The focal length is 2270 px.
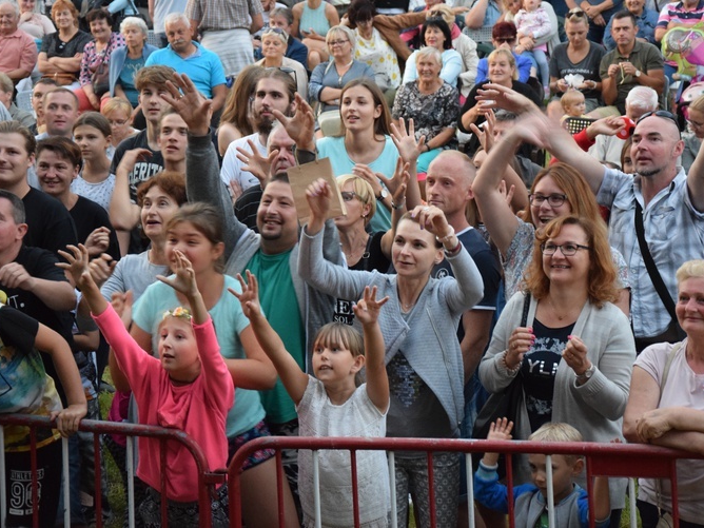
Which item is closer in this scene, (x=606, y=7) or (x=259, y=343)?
(x=259, y=343)

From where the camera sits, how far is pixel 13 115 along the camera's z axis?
1967 cm

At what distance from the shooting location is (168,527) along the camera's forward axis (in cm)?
887

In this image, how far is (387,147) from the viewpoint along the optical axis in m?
13.3

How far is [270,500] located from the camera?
9064 mm

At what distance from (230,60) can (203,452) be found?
14232 millimetres

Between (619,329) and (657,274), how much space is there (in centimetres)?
156

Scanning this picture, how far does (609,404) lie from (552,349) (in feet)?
1.40

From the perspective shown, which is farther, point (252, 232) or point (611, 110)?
point (611, 110)

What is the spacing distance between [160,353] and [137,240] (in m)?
5.12

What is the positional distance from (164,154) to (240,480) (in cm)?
410

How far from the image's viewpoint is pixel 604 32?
83.4 ft

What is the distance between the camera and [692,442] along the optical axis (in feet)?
24.7

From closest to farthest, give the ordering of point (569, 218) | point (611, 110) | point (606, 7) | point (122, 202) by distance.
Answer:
1. point (569, 218)
2. point (122, 202)
3. point (611, 110)
4. point (606, 7)

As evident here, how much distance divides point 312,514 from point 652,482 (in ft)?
4.34

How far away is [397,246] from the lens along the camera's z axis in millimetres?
9851

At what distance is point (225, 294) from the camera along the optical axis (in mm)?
9566

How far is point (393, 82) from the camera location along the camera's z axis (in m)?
22.6

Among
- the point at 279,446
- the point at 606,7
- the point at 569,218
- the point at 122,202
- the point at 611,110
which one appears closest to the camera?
the point at 279,446

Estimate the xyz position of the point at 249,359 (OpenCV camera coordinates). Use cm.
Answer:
(-42, 39, 922)

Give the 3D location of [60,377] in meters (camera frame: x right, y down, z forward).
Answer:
(-1.21, 0.47, 9.41)

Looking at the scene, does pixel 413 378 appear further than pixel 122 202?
No

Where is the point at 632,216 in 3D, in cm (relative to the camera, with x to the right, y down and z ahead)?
(136, -23, 1100)
